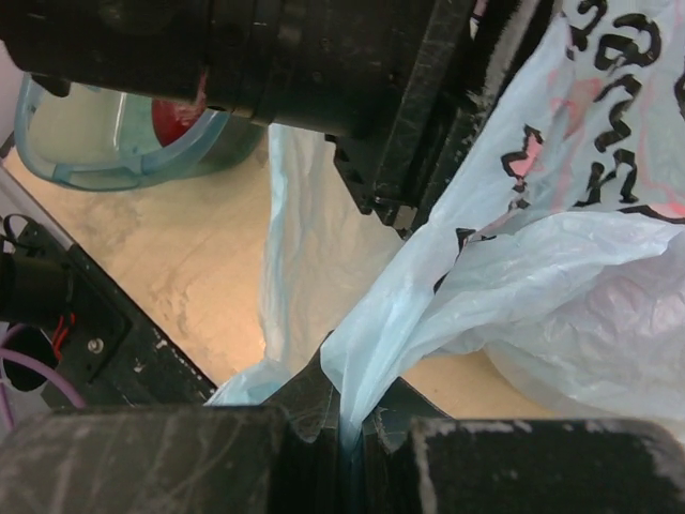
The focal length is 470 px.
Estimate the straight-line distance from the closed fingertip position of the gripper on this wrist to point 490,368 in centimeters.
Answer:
18.5

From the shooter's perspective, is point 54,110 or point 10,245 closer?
point 54,110

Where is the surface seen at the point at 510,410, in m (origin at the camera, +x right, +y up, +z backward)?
(0.107, -0.098, -0.290)

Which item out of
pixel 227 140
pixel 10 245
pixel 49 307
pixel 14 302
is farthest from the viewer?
pixel 10 245

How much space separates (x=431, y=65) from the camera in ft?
0.424

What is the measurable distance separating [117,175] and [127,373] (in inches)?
6.99

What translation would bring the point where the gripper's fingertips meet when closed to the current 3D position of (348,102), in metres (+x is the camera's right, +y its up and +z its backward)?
(-0.001, 0.075, 0.007)

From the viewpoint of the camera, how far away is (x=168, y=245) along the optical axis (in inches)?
17.27

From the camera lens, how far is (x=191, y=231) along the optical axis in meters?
0.431

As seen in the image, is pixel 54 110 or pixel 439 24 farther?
pixel 54 110

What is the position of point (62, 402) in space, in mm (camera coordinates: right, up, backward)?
(-265, -138, -444)

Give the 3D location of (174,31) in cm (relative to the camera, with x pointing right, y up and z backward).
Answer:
(-4.3, 5.8, -12.0)

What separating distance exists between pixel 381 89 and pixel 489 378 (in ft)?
0.734

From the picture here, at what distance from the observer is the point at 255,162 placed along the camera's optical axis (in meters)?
0.418

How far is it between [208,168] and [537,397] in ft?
1.025

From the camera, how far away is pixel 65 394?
437 mm

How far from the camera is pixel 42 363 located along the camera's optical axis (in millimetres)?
457

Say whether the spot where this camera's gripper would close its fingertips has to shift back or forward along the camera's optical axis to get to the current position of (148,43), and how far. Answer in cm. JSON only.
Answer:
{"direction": "back", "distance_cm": 2.7}

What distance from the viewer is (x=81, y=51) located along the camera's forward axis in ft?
0.394

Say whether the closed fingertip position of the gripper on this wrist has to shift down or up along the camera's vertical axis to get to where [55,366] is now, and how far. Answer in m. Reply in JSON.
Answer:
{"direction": "down", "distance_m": 0.078}

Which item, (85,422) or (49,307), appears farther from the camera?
(49,307)

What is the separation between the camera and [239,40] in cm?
12.4

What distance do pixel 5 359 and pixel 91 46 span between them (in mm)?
486

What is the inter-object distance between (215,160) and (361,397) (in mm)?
340

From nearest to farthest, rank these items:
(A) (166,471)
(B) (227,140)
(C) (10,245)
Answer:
(A) (166,471)
(B) (227,140)
(C) (10,245)

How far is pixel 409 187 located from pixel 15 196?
569 millimetres

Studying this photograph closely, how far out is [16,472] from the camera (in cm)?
3.1
